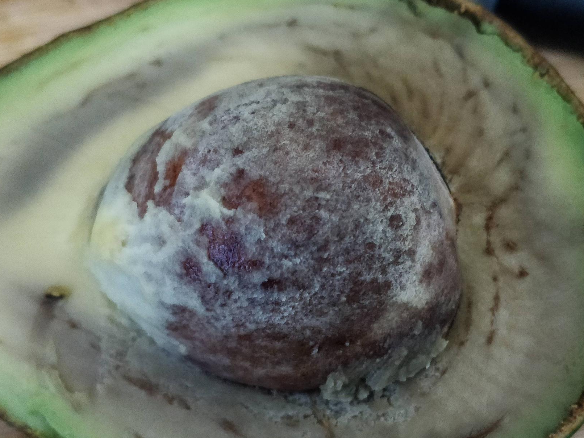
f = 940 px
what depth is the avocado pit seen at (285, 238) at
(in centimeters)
It's 11.7 centimetres away.
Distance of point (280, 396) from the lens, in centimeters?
Close to 13.4 centimetres.
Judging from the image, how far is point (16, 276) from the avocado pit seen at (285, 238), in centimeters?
4.2 centimetres or so.
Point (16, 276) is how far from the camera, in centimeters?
Around 13.4 centimetres.
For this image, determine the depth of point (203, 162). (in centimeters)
Its depth is about 12.1 centimetres.
